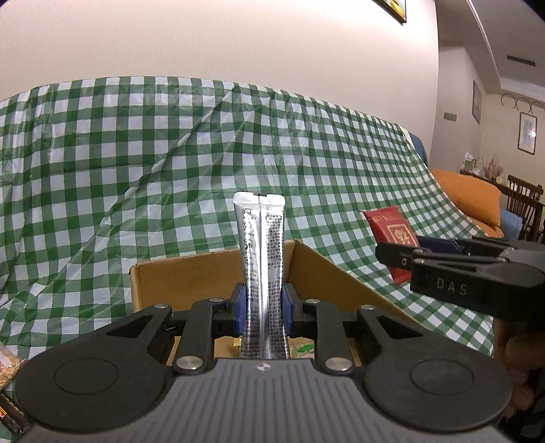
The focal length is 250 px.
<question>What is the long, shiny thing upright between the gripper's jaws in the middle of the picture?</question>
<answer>It is a silver stick-shaped packet.</answer>
<question>What's nearer the camera in this picture, point (166, 50) or point (347, 72)?</question>
<answer>point (166, 50)</answer>
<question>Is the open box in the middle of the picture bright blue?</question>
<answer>No, it's brown.</answer>
<question>I want to know how far the green-and-white checked cloth seen at (136, 164) is from the camera.</question>
<answer>49.2 centimeters</answer>
<question>Estimate the distance between the camera and the red packet seen at (388, 225).</question>
<answer>21.1 centimeters</answer>
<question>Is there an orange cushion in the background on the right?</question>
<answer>Yes, there is an orange cushion in the background on the right.</answer>
